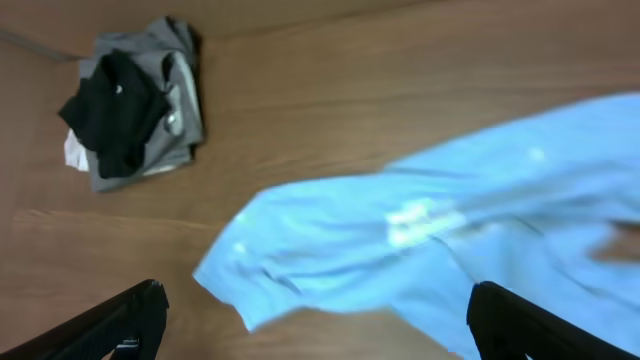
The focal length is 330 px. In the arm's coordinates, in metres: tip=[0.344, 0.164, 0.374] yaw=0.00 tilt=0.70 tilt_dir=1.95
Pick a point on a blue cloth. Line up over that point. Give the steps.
Blue cloth: pixel (494, 209)
Going straight down, the gripper lands at: (401, 260)
Error right in the image ≈ 0.122 m
Error up in the image ≈ 0.067 m
Image right, in the arm's axes = (cos(yaw), sin(yaw)) = (cos(0.00), sin(0.00)) = (1.000, 0.000)
Image up, in the arm's axes = (-sin(yaw), cos(yaw)) = (0.000, 1.000)
Move = error right * image right + error up * image up = 0.122 * (1.000, 0.000) + 0.067 * (0.000, 1.000) = (0.122, 0.067) m
New position = tip + move = (0.344, 0.164) + (0.122, 0.067) = (0.466, 0.231) m
Distance to move = sqrt(0.122^2 + 0.067^2) = 0.139 m
Already lined up (within 0.02 m)? 0.139 >= 0.02, so no
